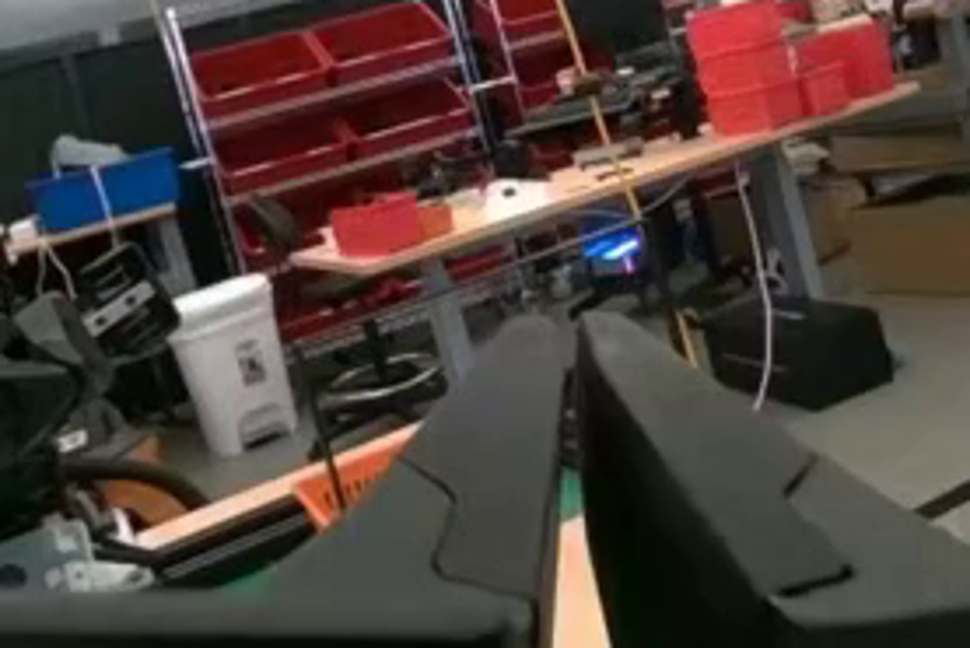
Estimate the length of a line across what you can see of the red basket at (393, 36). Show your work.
Physical size ≈ 50.2 cm
Edges: (329, 55), (444, 25)
Size in pixels = sqrt((444 - 329)^2 + (55 - 25)^2) = 119 px
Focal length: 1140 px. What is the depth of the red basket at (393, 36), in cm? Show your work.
Depth = focal length * physical size / size in pixels = 1140 * 50.2 / 119 = 480.9 cm
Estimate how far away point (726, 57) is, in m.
3.425
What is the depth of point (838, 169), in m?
4.314
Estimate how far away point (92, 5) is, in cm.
486.8
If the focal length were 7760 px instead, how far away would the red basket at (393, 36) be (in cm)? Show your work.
Depth = focal length * physical size / size in pixels = 7760 * 50.2 / 119 = 3273.5 cm
